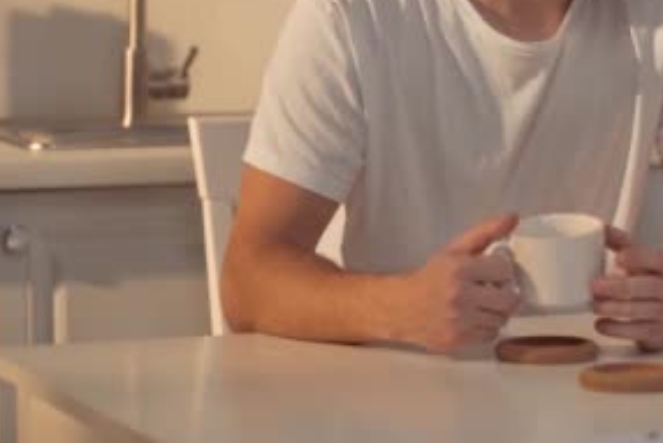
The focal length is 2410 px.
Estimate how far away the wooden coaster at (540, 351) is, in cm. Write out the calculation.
Opposite edges: (494, 349), (599, 349)
Actual size ≈ 9.1 cm
Size in the image = 599 − 494 = 105 px
Distance from the camera = focal length × actual size / size in the image = 2410 × 9.1 / 105 = 208.9 cm
